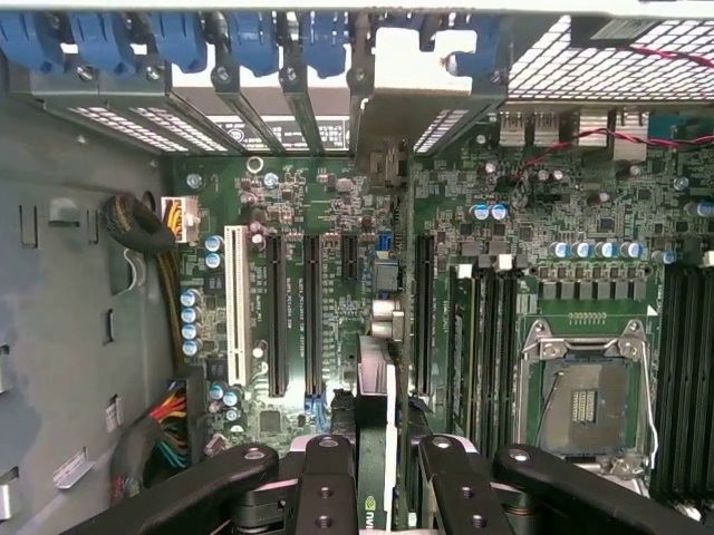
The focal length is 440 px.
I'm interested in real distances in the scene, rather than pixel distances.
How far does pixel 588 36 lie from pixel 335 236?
0.514 feet

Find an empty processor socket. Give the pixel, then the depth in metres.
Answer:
(586, 395), 0.253 metres

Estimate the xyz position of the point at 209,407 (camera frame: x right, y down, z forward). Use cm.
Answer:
(-8.2, 7.5, 24.3)

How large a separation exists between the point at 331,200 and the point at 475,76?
0.409 ft

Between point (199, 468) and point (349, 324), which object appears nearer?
point (199, 468)

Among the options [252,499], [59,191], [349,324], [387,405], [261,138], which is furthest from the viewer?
[349,324]

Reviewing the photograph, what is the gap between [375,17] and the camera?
120 mm

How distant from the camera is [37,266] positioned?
5.67 inches

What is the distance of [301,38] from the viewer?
0.12 m

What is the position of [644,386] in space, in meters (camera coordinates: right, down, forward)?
(0.168, 0.066, 0.253)

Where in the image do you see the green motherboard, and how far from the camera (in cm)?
(336,190), 24.1 cm

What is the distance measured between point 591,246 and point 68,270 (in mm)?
254

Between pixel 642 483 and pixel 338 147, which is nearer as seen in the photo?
pixel 338 147

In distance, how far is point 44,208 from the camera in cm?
14.6

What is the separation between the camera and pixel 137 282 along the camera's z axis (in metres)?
0.21

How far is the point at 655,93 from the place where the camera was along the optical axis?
0.19 metres

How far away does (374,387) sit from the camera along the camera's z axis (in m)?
0.13

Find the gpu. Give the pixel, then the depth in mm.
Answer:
(376, 385), 132 mm

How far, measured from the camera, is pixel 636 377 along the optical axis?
25.2cm

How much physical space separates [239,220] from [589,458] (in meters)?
0.24
